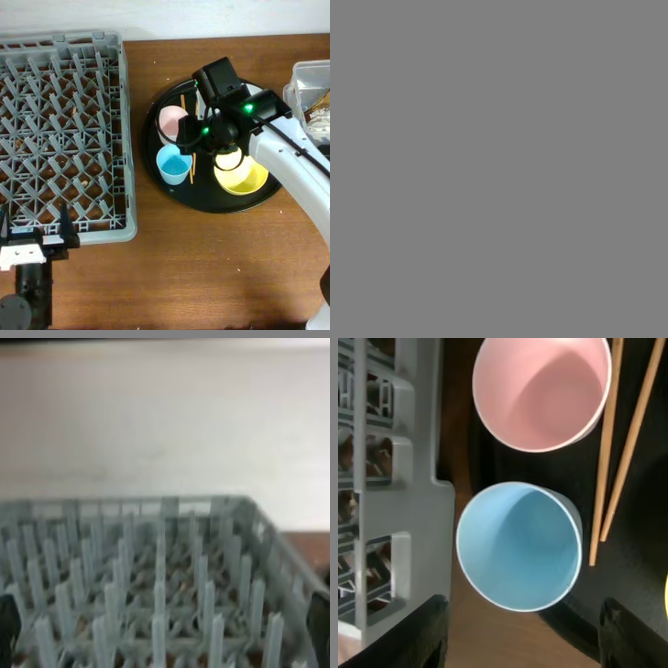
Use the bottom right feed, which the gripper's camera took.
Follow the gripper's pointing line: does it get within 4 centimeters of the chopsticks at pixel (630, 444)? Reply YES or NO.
NO.
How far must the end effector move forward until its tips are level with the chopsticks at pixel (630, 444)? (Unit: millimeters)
148
